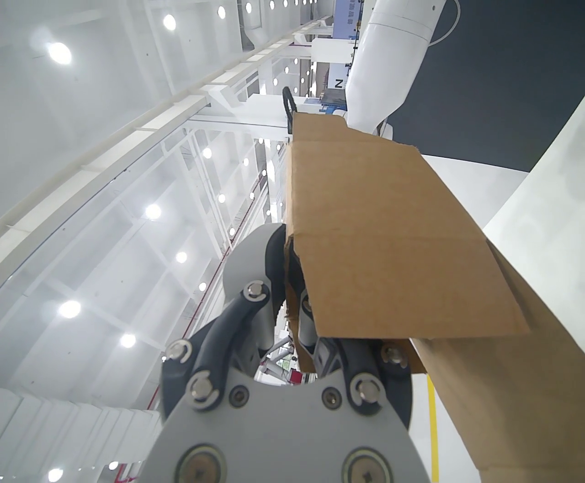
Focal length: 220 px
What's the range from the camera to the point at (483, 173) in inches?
59.4 inches.
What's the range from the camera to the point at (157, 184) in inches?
188.7 inches.
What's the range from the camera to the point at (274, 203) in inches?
334.5 inches.
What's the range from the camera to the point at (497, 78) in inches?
26.8 inches.
